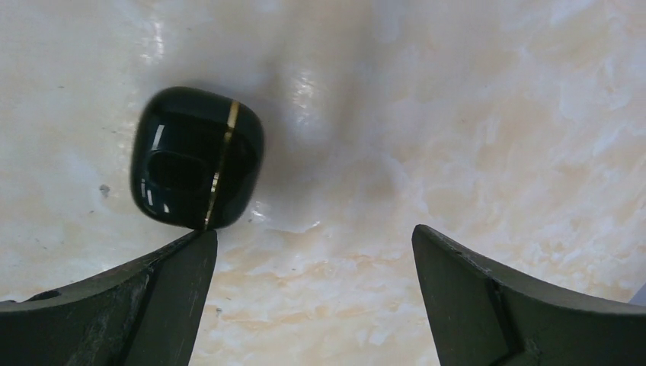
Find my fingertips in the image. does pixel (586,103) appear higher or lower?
higher
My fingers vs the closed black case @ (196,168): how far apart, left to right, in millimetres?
40 mm to the left
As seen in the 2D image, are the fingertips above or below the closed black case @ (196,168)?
below
